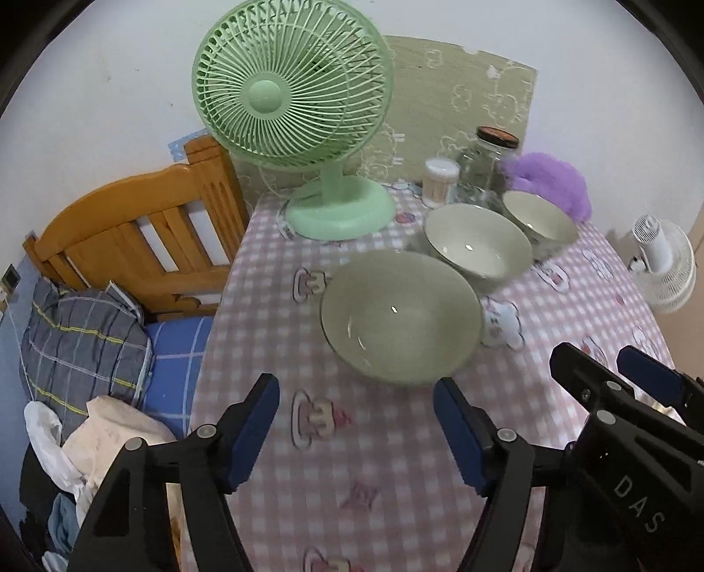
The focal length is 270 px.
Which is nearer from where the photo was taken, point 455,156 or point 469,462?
point 469,462

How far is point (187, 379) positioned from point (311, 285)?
0.462 metres

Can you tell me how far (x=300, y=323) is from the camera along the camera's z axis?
0.283 metres

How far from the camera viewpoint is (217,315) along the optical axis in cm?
29.1

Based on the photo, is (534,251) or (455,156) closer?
(534,251)

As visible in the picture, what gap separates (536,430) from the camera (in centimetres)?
19.7

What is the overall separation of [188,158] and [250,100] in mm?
278

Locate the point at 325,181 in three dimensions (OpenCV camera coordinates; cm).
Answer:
(-4.2, -18.3, 35.9)

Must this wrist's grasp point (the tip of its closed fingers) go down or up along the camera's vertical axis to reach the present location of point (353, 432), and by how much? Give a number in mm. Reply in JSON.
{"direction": "down", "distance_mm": 71}

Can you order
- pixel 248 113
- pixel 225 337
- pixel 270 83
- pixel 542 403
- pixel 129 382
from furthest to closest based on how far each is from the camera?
1. pixel 129 382
2. pixel 225 337
3. pixel 542 403
4. pixel 248 113
5. pixel 270 83

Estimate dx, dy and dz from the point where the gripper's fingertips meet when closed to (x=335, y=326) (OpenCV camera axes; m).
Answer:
(-0.014, -0.021, 0.072)

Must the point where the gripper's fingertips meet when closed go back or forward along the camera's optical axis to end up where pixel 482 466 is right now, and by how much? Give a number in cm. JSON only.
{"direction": "back", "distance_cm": 6.7}

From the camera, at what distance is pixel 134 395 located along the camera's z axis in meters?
0.497

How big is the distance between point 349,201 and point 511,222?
0.768 feet

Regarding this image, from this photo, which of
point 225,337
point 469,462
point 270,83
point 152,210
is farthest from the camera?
point 152,210

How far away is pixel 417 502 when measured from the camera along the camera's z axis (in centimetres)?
17.3

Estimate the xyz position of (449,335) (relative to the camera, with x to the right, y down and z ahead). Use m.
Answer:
(0.078, 0.023, 0.214)

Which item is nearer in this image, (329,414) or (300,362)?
(329,414)

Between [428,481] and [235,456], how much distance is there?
180 millimetres

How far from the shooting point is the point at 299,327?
27.9 centimetres

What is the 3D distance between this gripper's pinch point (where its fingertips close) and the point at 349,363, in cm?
4.7

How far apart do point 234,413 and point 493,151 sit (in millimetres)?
439

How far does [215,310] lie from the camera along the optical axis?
2.362ft

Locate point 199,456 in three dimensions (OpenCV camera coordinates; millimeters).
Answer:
(-45, 43, 60)

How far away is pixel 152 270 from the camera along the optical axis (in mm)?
584

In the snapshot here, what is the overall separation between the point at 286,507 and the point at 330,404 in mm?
102

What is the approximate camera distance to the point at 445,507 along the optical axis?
0.548ft
